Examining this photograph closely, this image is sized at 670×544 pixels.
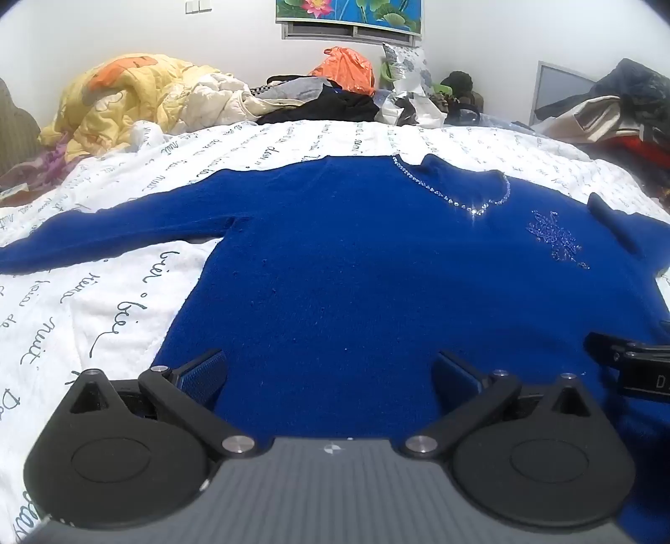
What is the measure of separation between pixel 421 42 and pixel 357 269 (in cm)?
276.2

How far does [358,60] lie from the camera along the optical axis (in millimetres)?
1267

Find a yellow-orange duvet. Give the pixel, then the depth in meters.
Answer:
(125, 92), 0.572 meters

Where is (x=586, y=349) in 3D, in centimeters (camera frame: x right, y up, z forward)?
(16.8, -4.3, 15.2)

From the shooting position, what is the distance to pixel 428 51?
2034 mm

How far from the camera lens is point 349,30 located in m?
1.748

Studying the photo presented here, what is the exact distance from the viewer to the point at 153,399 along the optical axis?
7.5cm

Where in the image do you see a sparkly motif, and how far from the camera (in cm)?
(552, 239), 26.1 cm

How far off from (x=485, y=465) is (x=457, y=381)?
0.219 ft

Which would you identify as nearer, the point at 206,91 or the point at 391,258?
the point at 391,258

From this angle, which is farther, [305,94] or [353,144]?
[305,94]

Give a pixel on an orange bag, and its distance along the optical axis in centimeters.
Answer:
(347, 67), 124.5 centimeters

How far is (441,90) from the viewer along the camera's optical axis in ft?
6.863

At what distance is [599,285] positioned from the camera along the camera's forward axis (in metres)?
0.201

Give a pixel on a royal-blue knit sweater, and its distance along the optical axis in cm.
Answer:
[355,268], 21.2 cm

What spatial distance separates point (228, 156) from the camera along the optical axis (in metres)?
0.427

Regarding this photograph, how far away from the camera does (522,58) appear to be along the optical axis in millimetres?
1627

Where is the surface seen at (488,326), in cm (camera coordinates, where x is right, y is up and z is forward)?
(9.5, -2.5, 17.0)

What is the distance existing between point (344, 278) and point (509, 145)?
611 millimetres

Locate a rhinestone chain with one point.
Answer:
(475,211)

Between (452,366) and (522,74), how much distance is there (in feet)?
9.010
